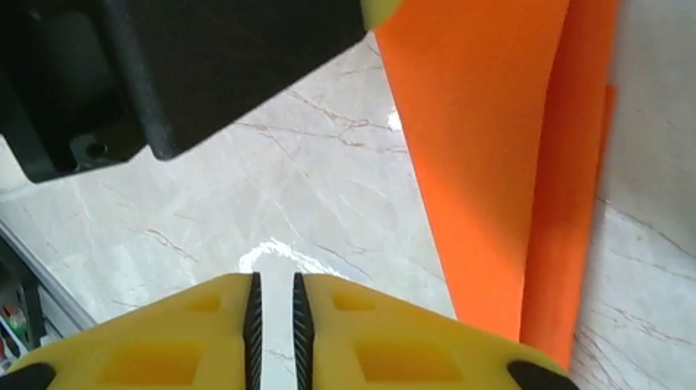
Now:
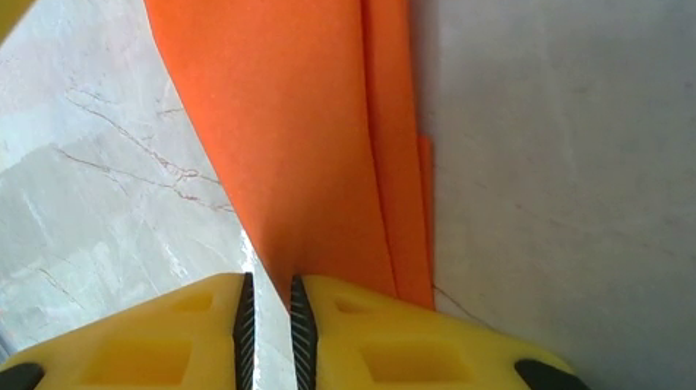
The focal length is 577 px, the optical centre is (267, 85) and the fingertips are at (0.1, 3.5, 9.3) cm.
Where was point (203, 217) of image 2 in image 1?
[366, 160]
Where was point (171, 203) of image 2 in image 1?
[333, 151]
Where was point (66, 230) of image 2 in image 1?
[196, 187]
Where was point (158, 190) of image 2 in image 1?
[320, 141]
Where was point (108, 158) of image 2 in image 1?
[268, 118]
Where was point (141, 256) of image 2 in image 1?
[284, 202]
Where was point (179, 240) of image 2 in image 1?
[333, 183]
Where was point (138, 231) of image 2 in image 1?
[287, 180]
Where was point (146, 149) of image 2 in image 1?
[315, 106]
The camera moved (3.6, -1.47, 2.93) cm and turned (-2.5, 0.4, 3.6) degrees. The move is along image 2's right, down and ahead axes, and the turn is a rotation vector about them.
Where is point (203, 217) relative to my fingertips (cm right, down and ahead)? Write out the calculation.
In image 1: (366, 160)
Lens distortion: small
Corrected for the turn = (366, 160) rotated by (2.5, -0.4, -3.6) degrees = (365, 128)
Parallax in x = 365 − 203 = 162 px
Pixels from centre = 365 − 267 = 98 px
Depth = (focal length × move right − pixels from centre × move ahead) ÷ parallax = (577 × 3.6 − 98 × 2.93) ÷ 162 = (2077.2 − 287.14) ÷ 162 = 1790.06 ÷ 162 = 11.0 cm
Right of the camera = (x − centre x) × depth ÷ focal length = (203 − 267) × 11.0 ÷ 577 = -1.2 cm
Down from the camera = (y − centre y) × depth ÷ focal length = (217 − 85) × 11.0 ÷ 577 = 2.5 cm
From the fingertips = (right, down, depth) − fingertips = (-1.2, 2.5, 11.0) − (0.1, 3.5, 9.3) = (-1.3, -1.0, 1.7) cm
Between the fingers? no
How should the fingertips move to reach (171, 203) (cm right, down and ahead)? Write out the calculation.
In image 1: (333, 151)
Lens distortion: small
Corrected for the turn = (333, 151) rotated by (2.5, -0.4, -3.6) degrees = (332, 121)
Parallax in x = 332 − 171 = 161 px
Pixels from centre = 332 − 267 = 65 px
Depth = (focal length × move right − pixels from centre × move ahead) ÷ parallax = (577 × 3.6 − 65 × 2.93) ÷ 161 = (2077.2 − 190.45) ÷ 161 = 1886.75 ÷ 161 = 11.7 cm
Right of the camera = (x − centre x) × depth ÷ focal length = (171 − 267) × 11.7 ÷ 577 = -1.9 cm
Down from the camera = (y − centre y) × depth ÷ focal length = (203 − 85) × 11.7 ÷ 577 = 2.4 cm
From the fingertips = (right, down, depth) − fingertips = (-1.9, 2.4, 11.7) − (0.1, 3.5, 9.3) = (-2.0, -1.1, 2.4) cm
Between the fingers? no
